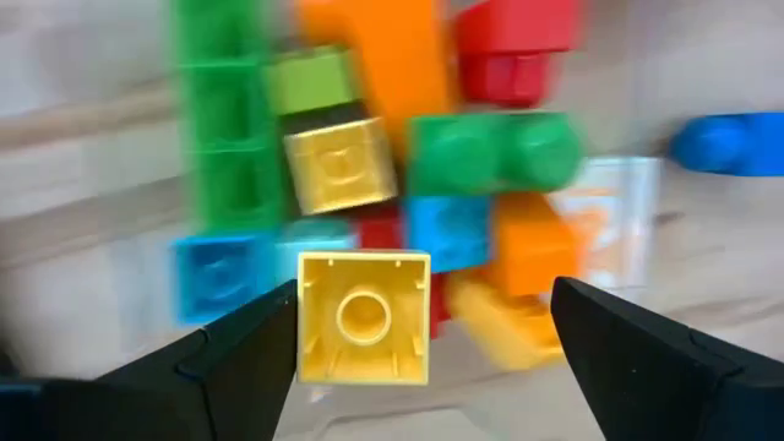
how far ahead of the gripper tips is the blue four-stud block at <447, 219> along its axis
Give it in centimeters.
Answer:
5.0 cm
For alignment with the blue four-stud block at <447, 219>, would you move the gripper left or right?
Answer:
Right
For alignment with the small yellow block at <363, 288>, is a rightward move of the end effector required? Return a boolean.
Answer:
False
